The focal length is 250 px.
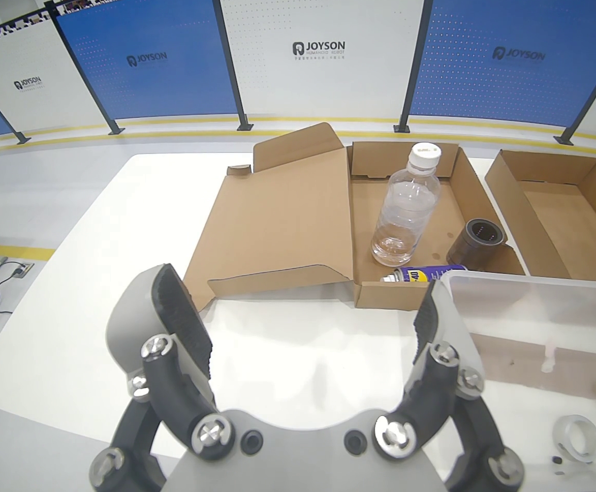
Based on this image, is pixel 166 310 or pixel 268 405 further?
pixel 268 405

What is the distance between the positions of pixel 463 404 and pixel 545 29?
2.71 meters

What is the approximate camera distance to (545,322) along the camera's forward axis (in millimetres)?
308

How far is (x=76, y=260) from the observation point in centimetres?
45.5

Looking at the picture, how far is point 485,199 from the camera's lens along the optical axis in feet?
1.26

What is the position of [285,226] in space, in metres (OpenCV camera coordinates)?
(-0.019, -0.032, 0.410)

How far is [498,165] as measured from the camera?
1.480ft

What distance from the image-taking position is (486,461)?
0.06 m

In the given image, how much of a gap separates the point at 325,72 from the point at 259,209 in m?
2.11

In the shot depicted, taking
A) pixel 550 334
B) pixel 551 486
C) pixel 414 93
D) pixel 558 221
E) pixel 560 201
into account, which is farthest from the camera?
pixel 414 93

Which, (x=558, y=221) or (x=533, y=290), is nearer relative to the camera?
(x=533, y=290)

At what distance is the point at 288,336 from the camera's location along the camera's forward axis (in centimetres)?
33.1

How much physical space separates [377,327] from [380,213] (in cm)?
15.7

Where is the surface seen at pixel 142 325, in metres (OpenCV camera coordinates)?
(-0.056, 0.029, 0.086)

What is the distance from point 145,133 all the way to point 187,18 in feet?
3.80

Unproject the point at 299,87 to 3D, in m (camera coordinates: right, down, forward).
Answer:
(0.015, -1.354, 2.189)

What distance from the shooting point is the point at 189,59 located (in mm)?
2144

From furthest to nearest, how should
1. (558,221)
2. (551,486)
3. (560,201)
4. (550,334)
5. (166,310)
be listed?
1. (560,201)
2. (558,221)
3. (550,334)
4. (551,486)
5. (166,310)

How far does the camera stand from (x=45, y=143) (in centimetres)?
276.5

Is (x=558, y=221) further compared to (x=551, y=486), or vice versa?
(x=558, y=221)

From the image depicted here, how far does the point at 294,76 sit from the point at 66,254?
223.2 cm

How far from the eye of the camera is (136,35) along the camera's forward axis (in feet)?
6.68

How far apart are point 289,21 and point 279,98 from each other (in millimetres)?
546
